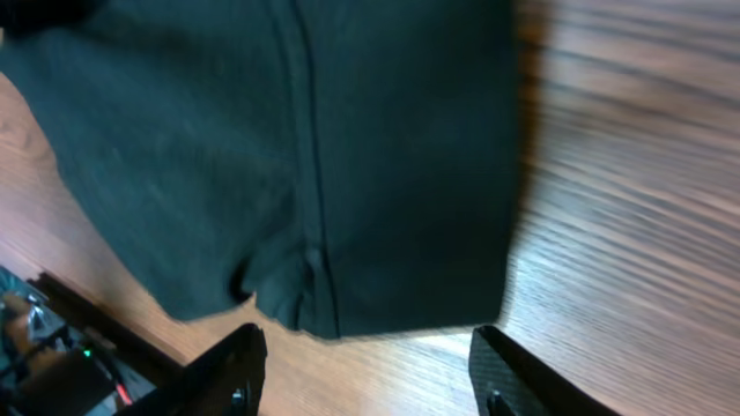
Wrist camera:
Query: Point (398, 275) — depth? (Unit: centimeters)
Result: about 16.0 centimeters
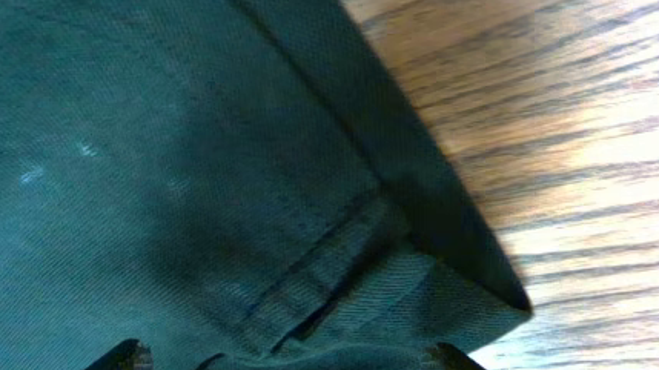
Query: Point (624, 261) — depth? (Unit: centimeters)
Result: about 11.2 centimeters
